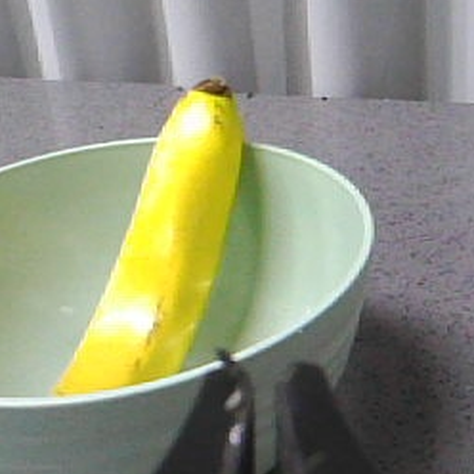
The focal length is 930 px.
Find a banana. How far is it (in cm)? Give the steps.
Location: (146, 322)
Edges: (127, 232), (217, 269)
Span in the image = sqrt((217 - 127)**2 + (269 - 232)**2) = 97 px
Actual span ~ 4.2 cm
Depth = focal length * actual span / span in the image = 930 * 4.2 / 97 = 40.3 cm
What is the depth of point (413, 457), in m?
0.366
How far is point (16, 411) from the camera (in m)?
0.258
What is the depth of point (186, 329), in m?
0.384
